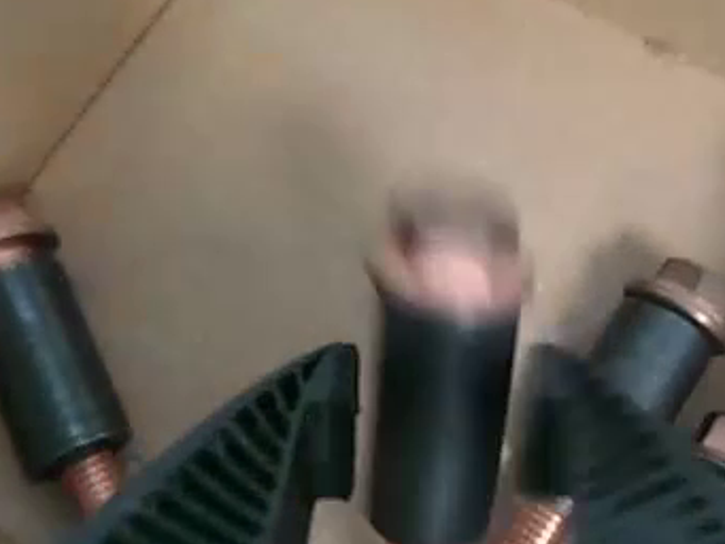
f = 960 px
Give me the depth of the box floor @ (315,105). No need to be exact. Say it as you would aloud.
twenty centimetres
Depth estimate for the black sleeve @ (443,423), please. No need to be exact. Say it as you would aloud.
twelve centimetres
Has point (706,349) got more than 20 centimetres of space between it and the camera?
no
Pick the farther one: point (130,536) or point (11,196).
point (11,196)
